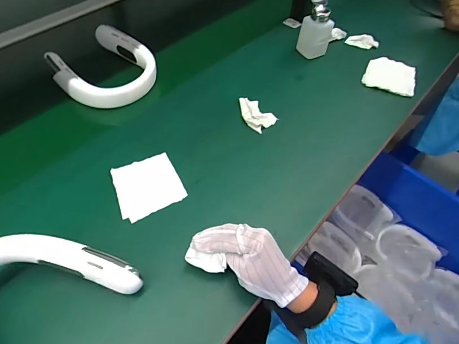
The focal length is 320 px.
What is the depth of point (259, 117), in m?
0.617
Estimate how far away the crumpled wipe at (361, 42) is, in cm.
77.1
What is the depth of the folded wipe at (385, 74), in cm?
69.0
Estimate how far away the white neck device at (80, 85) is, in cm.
65.6
